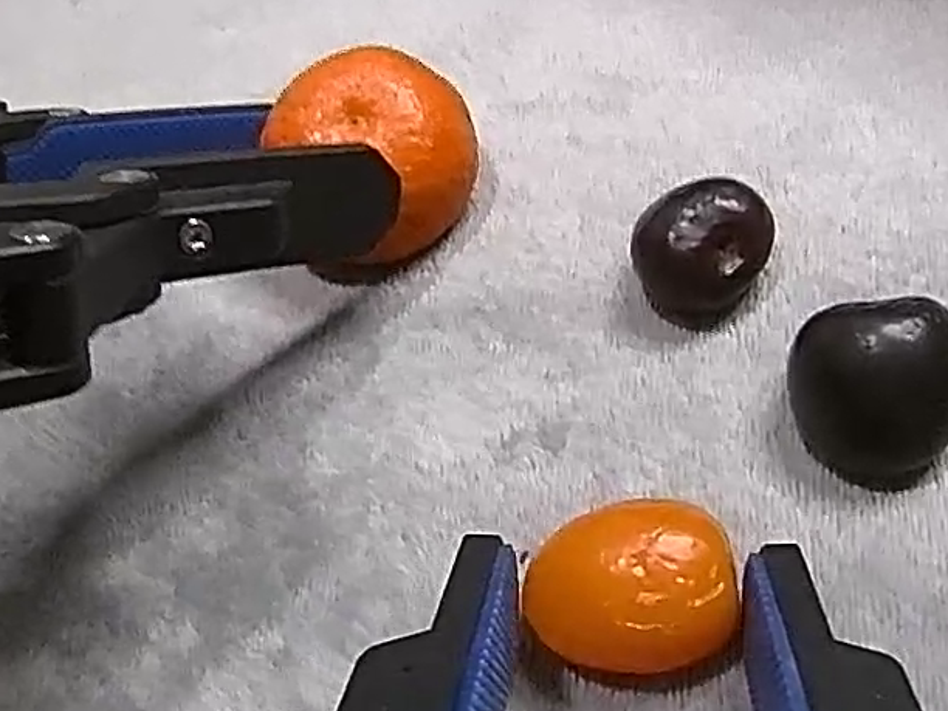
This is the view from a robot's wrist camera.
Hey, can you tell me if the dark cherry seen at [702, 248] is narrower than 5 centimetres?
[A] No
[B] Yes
B
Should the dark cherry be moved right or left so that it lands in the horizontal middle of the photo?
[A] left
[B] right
A
